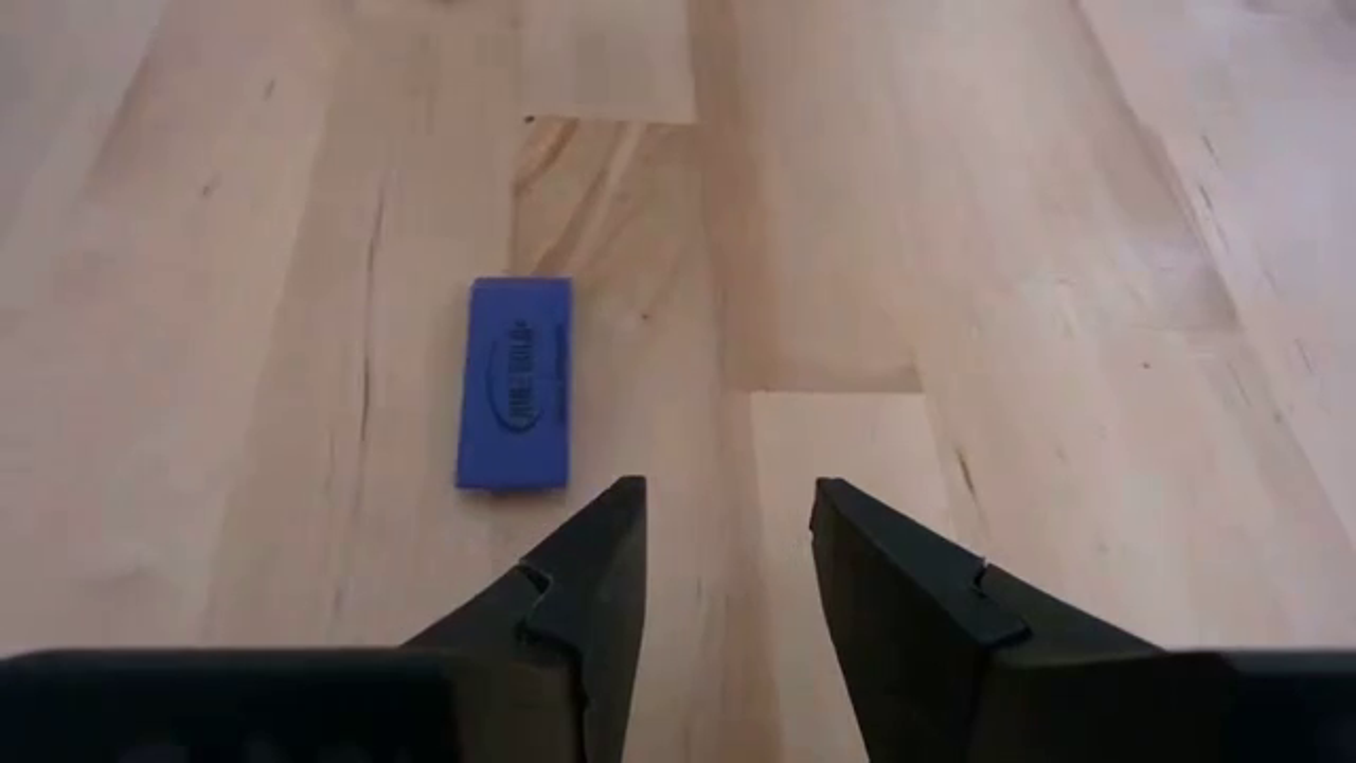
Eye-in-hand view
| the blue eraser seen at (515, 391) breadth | 2.0 centimeters |
